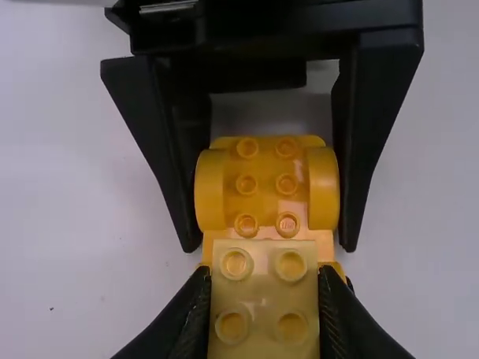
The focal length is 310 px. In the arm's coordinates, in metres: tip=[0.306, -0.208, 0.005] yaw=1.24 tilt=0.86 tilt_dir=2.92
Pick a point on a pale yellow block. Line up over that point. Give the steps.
Pale yellow block: pixel (265, 292)
Going straight down, the gripper lands at: (260, 284)
Error right in the image ≈ 0.002 m
Error up in the image ≈ -0.003 m
Image right, in the arm's axes = (cos(yaw), sin(yaw)) = (cos(1.24), sin(1.24)) = (0.325, 0.946)
Image up, in the arm's axes = (-sin(yaw), cos(yaw)) = (-0.946, 0.325)
Move = error right × image right + error up × image up = 0.002 × (0.325, 0.946) + (-0.003) × (-0.946, 0.325) = (0.003, 0.001) m
Target = tip + move = (0.306, -0.208) + (0.003, 0.001) = (0.309, -0.207) m
Length of the move = √(0.003² + 0.001²) = 0.003 m
Lined up already (within 0.02 m)? 0.003 < 0.02, so yes
